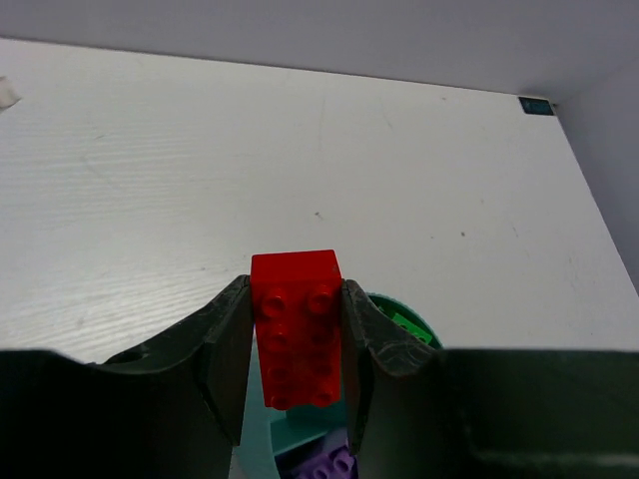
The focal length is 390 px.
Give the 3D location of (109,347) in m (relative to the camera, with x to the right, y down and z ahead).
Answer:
(-0.137, 0.071, 0.263)

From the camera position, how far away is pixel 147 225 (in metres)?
0.299

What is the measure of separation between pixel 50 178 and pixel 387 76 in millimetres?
394

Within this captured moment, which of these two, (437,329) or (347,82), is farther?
(347,82)

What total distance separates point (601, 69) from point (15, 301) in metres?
0.867

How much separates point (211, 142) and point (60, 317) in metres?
0.184

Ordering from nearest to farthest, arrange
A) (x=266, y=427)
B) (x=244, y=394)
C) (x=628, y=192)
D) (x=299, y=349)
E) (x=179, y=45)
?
(x=244, y=394)
(x=299, y=349)
(x=266, y=427)
(x=179, y=45)
(x=628, y=192)

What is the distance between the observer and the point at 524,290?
0.509 meters

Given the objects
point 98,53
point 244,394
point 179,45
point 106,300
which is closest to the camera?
point 244,394

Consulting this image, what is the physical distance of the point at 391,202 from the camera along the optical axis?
17.21 inches

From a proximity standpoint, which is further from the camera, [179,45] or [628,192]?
[628,192]

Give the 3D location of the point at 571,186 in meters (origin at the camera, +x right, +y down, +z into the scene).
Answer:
(0.445, -0.098, 0.665)

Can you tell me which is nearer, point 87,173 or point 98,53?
point 87,173

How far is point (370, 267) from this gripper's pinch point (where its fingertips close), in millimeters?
254

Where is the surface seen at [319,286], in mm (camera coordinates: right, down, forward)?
(2, 15, 134)

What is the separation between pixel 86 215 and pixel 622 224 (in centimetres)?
84.7

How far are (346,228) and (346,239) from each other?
0.042 ft

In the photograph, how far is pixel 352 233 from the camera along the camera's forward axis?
0.397m

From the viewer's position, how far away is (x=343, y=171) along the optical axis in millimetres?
417

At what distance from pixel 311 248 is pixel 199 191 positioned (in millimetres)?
112

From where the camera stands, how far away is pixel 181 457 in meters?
0.071

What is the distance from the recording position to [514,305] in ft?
1.606

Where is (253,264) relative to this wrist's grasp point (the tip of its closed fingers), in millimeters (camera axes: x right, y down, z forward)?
(-16, -9, -7)

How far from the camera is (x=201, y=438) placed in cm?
7.7

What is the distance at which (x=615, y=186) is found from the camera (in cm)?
71.0

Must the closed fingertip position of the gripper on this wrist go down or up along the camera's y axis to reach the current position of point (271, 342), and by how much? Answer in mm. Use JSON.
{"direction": "down", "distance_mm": 19}

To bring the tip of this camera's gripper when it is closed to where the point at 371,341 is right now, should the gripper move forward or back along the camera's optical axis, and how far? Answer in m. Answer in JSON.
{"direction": "back", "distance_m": 0.064}
